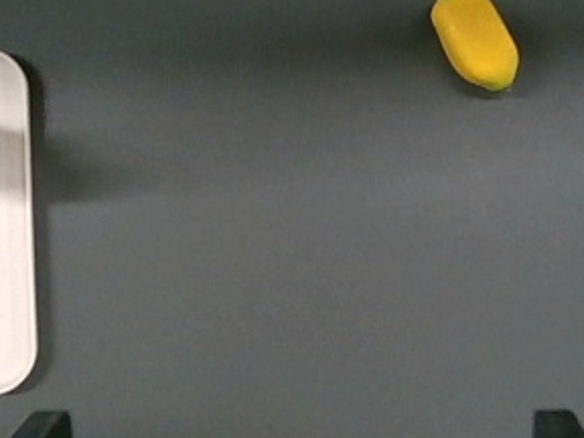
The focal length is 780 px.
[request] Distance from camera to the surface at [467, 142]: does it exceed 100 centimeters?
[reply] no
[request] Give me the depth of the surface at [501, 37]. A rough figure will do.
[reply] It's roughly 55 centimeters from the lens.
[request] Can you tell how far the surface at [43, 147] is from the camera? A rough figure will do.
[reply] The surface at [43, 147] sits about 62 centimeters away.
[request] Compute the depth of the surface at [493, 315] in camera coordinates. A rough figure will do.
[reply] Depth: 60 centimeters.
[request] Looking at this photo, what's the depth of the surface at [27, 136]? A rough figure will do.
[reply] I'd estimate 62 centimeters.
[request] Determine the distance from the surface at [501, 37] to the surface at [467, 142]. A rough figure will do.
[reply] Somewhere around 9 centimeters.
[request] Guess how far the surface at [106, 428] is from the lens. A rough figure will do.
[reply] That's 62 centimeters.
